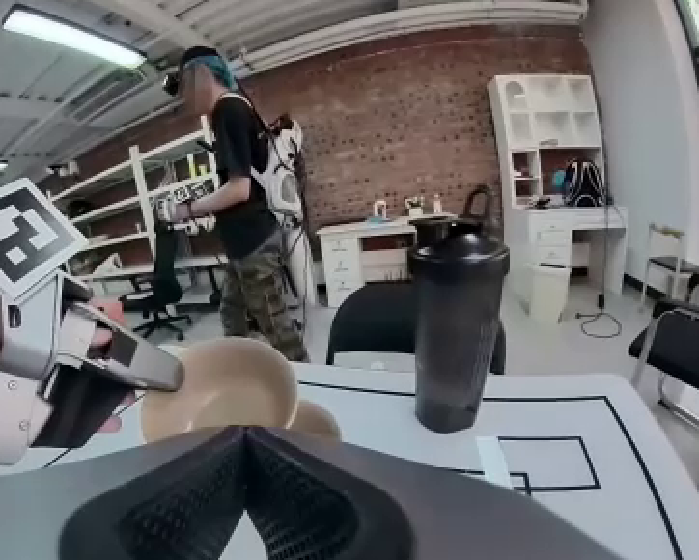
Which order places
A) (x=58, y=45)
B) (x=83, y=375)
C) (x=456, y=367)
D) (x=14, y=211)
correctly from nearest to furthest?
(x=14, y=211)
(x=83, y=375)
(x=456, y=367)
(x=58, y=45)

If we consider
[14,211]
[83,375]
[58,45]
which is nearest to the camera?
[14,211]

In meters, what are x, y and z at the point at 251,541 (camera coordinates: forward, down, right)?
(0.183, 0.217, -0.062)

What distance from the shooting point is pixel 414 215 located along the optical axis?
2911 millimetres

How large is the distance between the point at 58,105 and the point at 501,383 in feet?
14.178

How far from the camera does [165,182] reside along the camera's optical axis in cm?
301.6

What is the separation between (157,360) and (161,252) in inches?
104.91

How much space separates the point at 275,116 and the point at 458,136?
187.3 centimetres

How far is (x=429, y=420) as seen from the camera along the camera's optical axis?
310 millimetres

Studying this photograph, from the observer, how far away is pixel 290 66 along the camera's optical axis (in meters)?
2.685

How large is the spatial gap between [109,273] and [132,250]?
0.501m

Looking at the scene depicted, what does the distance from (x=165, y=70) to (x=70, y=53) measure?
1.018m

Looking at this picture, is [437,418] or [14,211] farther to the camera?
[437,418]

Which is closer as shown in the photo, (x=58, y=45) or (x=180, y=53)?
(x=58, y=45)

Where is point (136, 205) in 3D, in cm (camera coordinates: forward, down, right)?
(276.3, -92.7, -246.4)

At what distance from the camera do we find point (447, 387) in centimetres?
28.9

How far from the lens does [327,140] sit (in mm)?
2898

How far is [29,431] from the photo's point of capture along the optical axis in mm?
80

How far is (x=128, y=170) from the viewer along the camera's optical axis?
256.6 centimetres

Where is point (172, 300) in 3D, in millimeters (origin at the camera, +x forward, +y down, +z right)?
(2359, 196, -1618)

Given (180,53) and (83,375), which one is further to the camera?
(180,53)

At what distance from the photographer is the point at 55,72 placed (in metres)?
1.492

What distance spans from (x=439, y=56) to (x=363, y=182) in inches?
58.37
